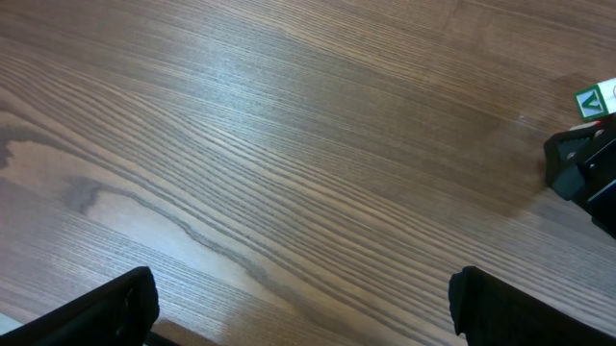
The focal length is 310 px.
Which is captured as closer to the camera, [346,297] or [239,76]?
[346,297]

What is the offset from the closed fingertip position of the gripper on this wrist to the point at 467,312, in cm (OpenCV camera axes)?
(4.7, 0.7, -0.6)

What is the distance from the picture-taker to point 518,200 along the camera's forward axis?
30.8 cm

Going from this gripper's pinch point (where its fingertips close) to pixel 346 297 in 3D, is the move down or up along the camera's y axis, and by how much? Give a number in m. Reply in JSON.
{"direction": "down", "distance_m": 0.093}

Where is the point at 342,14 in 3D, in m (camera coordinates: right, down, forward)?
(0.035, -0.172, 0.336)

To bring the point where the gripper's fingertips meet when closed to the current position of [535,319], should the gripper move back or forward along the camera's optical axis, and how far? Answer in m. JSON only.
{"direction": "back", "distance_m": 0.032}

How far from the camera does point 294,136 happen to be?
334mm

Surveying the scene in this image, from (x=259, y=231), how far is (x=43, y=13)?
370mm

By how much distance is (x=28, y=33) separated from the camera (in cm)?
37.3

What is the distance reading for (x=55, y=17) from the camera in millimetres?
371

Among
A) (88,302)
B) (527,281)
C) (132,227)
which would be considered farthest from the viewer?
(132,227)

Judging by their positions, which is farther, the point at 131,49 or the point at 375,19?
the point at 131,49

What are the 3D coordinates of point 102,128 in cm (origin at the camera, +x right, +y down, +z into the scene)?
(-23.8, -5.3, 35.7)

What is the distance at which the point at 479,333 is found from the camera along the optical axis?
84 millimetres

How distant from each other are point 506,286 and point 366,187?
247mm

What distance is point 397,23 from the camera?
1.080 feet

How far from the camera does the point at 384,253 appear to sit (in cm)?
31.8

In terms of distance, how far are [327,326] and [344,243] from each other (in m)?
0.09

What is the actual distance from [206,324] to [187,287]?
44 mm

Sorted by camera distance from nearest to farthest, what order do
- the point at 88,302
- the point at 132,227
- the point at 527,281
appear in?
the point at 88,302
the point at 527,281
the point at 132,227

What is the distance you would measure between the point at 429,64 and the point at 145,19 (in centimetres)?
32.4

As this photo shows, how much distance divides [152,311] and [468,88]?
33.3cm

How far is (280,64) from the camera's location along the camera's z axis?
13.37 inches

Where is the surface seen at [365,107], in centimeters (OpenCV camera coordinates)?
(5.8, -7.0, 32.8)

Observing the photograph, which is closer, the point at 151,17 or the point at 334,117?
the point at 334,117

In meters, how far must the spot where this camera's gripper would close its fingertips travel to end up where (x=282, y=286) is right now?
0.25

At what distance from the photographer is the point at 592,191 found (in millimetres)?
190
